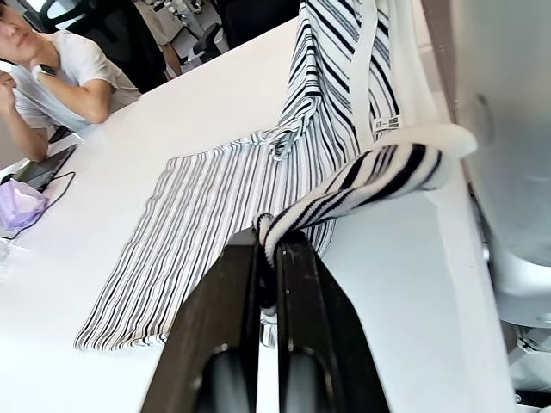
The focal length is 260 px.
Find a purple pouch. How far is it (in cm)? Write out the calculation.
Pixel: (23, 204)
Endpoints: (24, 183), (24, 227)
Size in the image = 227 - 183 = 44 px
Real size: about 10.9 cm
Depth = focal length * real size / size in the image = 260 * 10.9 / 44 = 64.4 cm
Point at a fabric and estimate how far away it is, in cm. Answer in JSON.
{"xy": [200, 204], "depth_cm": 37.7}
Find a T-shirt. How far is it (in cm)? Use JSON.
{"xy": [83, 62], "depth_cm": 87.5}
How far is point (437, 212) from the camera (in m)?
0.222
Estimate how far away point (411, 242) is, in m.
0.218
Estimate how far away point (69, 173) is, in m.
0.720
